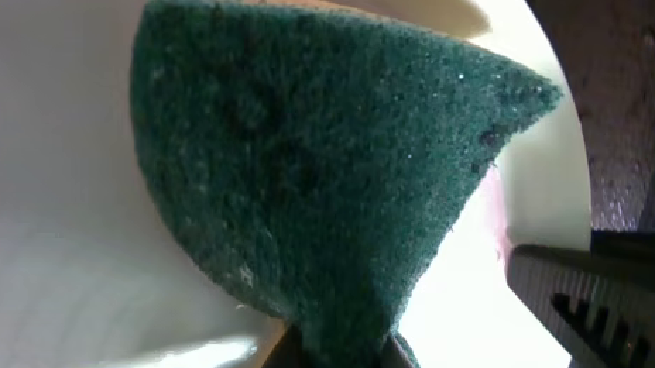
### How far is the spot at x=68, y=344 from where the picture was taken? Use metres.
about 0.090 m

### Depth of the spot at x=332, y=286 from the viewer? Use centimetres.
about 8.2 cm

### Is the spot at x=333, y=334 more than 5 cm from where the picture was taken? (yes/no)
yes

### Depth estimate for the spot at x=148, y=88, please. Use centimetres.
about 8.2 cm

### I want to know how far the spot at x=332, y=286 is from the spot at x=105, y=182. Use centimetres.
about 4.6 cm

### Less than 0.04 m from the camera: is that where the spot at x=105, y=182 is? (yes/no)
no

